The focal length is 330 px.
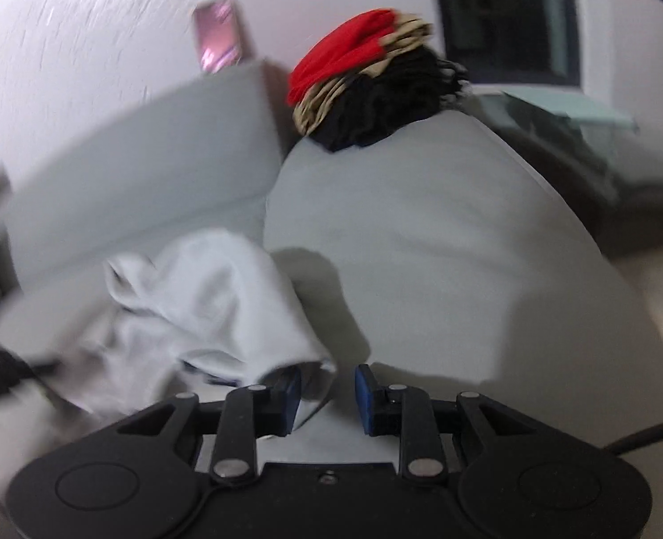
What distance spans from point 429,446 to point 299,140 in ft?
1.698

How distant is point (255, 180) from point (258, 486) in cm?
48.6

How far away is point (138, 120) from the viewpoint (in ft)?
1.519

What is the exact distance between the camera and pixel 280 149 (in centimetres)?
48.4

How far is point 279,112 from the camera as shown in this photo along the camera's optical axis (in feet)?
1.589

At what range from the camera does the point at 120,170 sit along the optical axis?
484 mm

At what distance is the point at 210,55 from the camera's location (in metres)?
0.492

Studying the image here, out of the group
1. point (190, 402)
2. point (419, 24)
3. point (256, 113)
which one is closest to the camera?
point (190, 402)

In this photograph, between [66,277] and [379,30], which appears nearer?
[379,30]

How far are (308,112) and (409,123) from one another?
5.35 inches

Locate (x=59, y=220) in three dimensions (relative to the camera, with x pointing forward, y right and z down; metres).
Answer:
(0.509, -0.558, -0.116)

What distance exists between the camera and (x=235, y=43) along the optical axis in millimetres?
482

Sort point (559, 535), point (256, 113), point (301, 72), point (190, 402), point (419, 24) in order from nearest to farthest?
point (559, 535) < point (190, 402) < point (419, 24) < point (301, 72) < point (256, 113)

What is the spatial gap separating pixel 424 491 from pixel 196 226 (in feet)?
1.508

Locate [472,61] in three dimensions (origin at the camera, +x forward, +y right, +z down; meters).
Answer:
(0.603, 0.317, -0.483)

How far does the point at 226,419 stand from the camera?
7.3 cm

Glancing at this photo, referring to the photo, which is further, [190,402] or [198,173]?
[198,173]

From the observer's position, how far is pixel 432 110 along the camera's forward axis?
1.110ft

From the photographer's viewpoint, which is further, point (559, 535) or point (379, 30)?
point (379, 30)

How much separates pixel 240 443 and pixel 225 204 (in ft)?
1.511

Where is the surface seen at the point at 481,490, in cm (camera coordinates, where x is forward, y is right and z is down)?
(4.5, 2.7, 3.8)

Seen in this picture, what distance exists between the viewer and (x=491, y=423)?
0.074m

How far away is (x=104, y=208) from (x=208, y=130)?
247 millimetres
